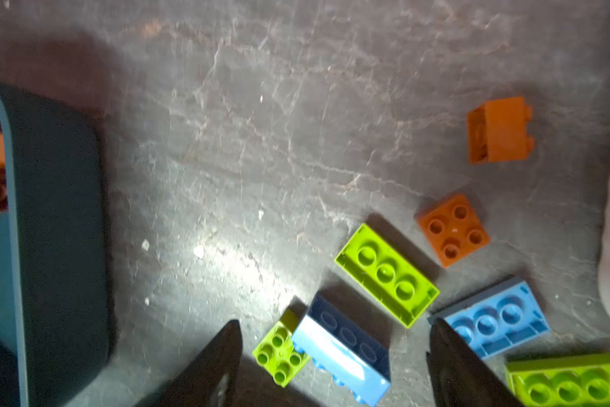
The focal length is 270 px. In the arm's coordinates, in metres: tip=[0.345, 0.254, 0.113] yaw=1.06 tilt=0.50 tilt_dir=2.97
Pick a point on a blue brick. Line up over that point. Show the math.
Blue brick: at (342, 348)
Where the gripper would land: (351, 264)
Offset right in the image ≈ -0.005 m
Offset up in the image ≈ -0.043 m
Image right, in the arm's axes = (cos(yaw), sin(yaw)) = (cos(1.06), sin(1.06)) = (0.489, 0.872)
Image up, in the arm's axes = (-sin(yaw), cos(yaw)) = (-0.872, 0.489)
Move = offset right × image right + offset up × image up = -0.005 × (0.489, 0.872) + (-0.043) × (-0.872, 0.489) = (0.035, -0.025) m
Target = tip + move = (0.345, 0.254) + (0.035, -0.025) = (0.380, 0.229) m
Length of the move = √(0.035² + (-0.025)²) = 0.043 m
Lined up before the move (within 0.02 m)? 0.043 ≥ 0.02, so no
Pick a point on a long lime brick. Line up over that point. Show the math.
Long lime brick: at (392, 280)
Where the gripper would land: (351, 264)
Offset right in the image ≈ 0.027 m
Offset up in the image ≈ -0.009 m
Image right, in the arm's axes = (cos(yaw), sin(yaw)) = (cos(1.06), sin(1.06)) = (0.489, 0.872)
Image up, in the arm's axes = (-sin(yaw), cos(yaw)) = (-0.872, 0.489)
Move = offset right × image right + offset up × image up = 0.027 × (0.489, 0.872) + (-0.009) × (-0.872, 0.489) = (0.021, 0.019) m
Target = tip + move = (0.345, 0.254) + (0.021, 0.019) = (0.366, 0.273) m
Length of the move = √(0.021² + 0.019²) = 0.028 m
Lined up before the move (within 0.02 m)? 0.028 ≥ 0.02, so no
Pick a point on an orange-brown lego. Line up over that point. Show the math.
Orange-brown lego: at (450, 224)
Where the gripper would land: (351, 264)
Offset right in the image ≈ 0.061 m
Offset up in the image ≈ 0.028 m
Image right, in the arm's axes = (cos(yaw), sin(yaw)) = (cos(1.06), sin(1.06)) = (0.489, 0.872)
Image up, in the arm's axes = (-sin(yaw), cos(yaw)) = (-0.872, 0.489)
Move = offset right × image right + offset up × image up = 0.061 × (0.489, 0.872) + 0.028 × (-0.872, 0.489) = (0.005, 0.067) m
Target = tip + move = (0.345, 0.254) + (0.005, 0.067) = (0.350, 0.321) m
Length of the move = √(0.005² + 0.067²) = 0.067 m
Lined up before the move (within 0.02 m)? 0.067 ≥ 0.02, so no
